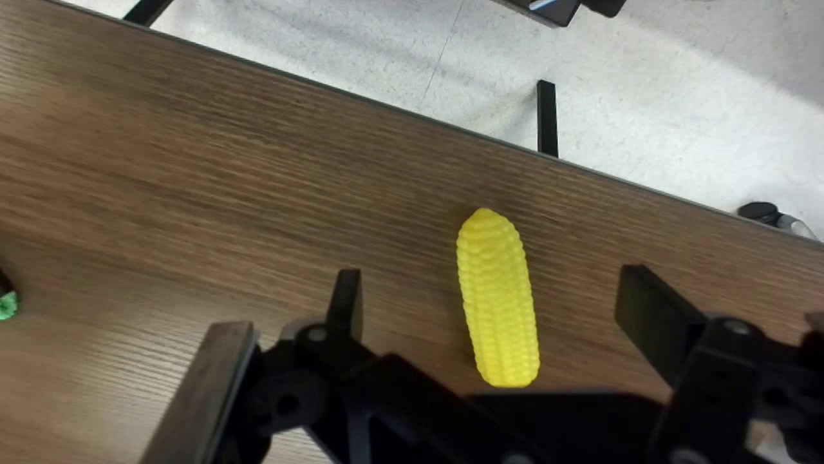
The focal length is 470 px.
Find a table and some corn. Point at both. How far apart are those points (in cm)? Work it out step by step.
Table: at (212, 181), depth ~ 22.8 cm
Corn: at (498, 299), depth ~ 22.0 cm
Difference across the image ~ 14.8 cm
Depth difference = 22.8 - 22.0 = 0.8 cm
Distance = sqrt(difference across the image**2 + depth difference**2) = sqrt(14.8**2 + 0.8**2) = 14.8 cm
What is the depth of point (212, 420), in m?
0.085
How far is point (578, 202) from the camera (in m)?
0.233
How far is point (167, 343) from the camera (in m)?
0.258
